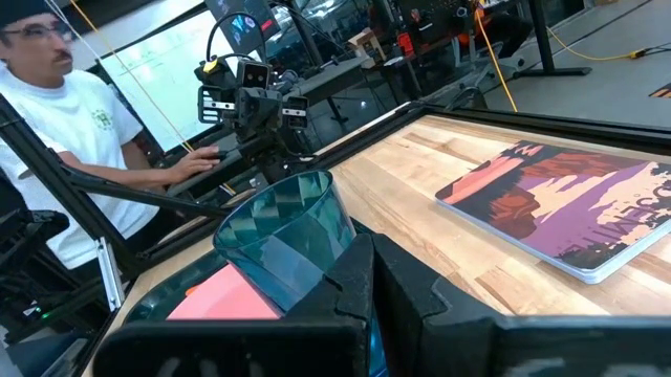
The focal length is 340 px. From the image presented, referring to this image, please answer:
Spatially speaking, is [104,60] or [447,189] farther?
[104,60]

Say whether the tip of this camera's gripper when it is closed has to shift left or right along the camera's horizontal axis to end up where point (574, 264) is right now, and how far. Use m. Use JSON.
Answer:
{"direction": "right", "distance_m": 0.170}

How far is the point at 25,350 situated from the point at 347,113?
2746mm

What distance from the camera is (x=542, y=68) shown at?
3.244 metres

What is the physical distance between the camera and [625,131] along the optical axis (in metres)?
0.367

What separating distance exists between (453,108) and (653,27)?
3482mm

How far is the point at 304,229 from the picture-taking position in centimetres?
17.0

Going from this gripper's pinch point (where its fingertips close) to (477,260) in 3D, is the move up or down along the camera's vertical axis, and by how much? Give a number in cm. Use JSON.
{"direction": "down", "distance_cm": 4.9}

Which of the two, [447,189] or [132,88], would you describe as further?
[132,88]

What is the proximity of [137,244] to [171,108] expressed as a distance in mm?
2699

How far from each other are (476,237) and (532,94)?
118.94 inches

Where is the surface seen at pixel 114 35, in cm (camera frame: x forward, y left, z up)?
(303.6, 205.5, 140.0)

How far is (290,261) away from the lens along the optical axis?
0.545 feet

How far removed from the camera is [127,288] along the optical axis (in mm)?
689

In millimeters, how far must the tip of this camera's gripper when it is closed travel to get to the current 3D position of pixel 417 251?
283

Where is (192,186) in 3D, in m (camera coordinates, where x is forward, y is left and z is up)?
(1.051, 0.464, 0.009)

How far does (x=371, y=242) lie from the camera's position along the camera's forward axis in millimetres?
96

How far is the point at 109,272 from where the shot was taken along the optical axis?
65.4cm

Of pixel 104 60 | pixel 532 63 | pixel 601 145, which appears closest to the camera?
pixel 601 145

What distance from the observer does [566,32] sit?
370.2 centimetres

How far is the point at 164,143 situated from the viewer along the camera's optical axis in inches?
124.60

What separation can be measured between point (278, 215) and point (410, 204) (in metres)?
0.279

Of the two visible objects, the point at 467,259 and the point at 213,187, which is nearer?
the point at 467,259

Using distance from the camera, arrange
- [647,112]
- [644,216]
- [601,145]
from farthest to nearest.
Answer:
[647,112], [601,145], [644,216]

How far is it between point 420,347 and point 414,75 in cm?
370.6

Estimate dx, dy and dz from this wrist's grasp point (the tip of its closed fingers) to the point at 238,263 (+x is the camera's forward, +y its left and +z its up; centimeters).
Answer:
(6.2, 6.3, -1.9)

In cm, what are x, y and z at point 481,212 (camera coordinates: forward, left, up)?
(37.5, -15.4, -2.5)
